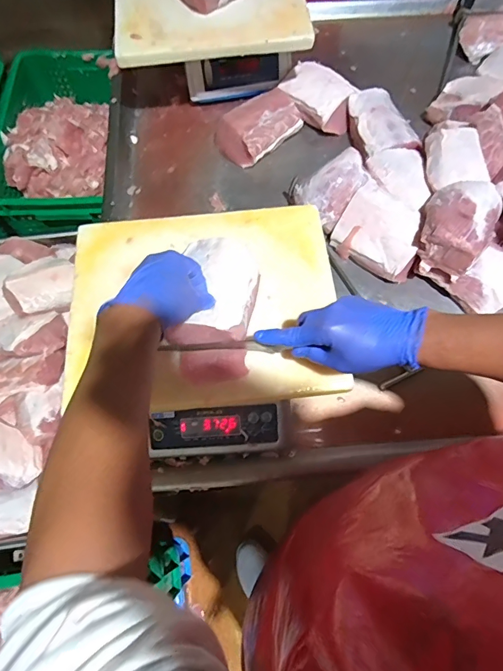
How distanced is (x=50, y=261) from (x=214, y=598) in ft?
3.502

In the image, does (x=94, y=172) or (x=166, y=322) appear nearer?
(x=166, y=322)

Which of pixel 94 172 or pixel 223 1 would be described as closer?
pixel 223 1

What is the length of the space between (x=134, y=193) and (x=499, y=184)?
668mm

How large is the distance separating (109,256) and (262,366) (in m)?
0.285

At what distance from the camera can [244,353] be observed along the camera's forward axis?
1.821ft

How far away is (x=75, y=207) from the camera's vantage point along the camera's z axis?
0.946 metres

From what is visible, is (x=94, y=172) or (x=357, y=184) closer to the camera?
(x=357, y=184)

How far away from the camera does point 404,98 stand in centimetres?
98.2

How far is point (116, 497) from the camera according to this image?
0.904 feet

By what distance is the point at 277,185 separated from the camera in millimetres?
862

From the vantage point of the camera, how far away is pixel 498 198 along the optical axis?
717 millimetres

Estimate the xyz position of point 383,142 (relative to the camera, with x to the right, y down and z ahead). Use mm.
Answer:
(259, -378, 830)

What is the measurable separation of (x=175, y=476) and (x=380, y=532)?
0.415 m

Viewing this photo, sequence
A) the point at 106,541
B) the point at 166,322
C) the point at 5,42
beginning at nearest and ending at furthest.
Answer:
the point at 106,541 → the point at 166,322 → the point at 5,42

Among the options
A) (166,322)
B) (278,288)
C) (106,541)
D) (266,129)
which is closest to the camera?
(106,541)

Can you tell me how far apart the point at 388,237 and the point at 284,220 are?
19.6 centimetres

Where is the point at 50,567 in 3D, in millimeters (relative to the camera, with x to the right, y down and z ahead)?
(-109, 125, 234)

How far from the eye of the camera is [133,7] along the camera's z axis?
2.687ft

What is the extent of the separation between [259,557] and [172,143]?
3.876ft

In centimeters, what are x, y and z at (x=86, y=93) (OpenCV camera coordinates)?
(-46.7, -68.7, 120.6)

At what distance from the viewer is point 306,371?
561mm

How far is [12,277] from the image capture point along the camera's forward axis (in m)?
0.830
